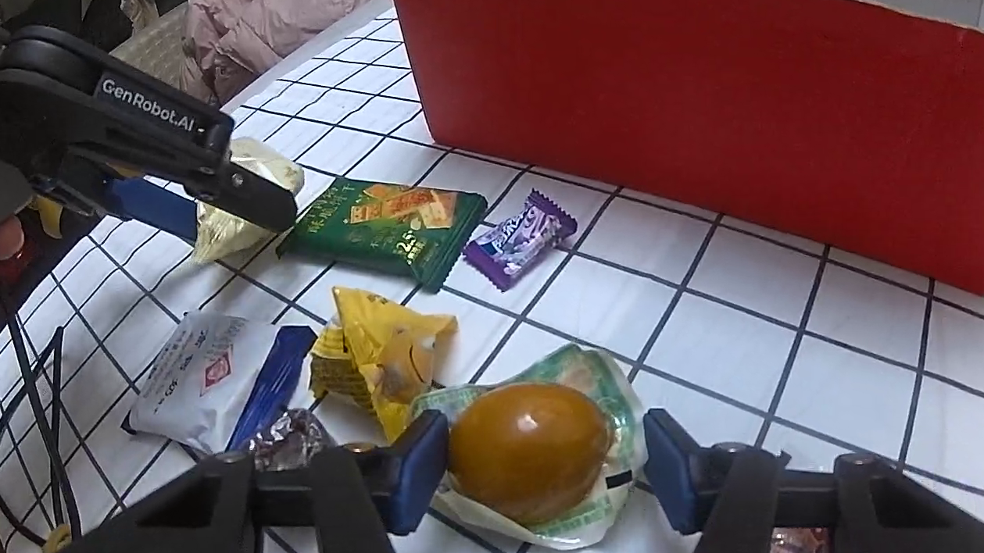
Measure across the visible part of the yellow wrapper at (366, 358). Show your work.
Physical size ≈ 3.9 cm
Endpoints: (317, 341), (432, 382)
Size in pixels = √((432 − 317)² + (382 − 341)²) = 122 px
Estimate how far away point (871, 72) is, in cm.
15.3
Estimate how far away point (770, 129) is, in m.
0.193
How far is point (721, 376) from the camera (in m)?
0.186
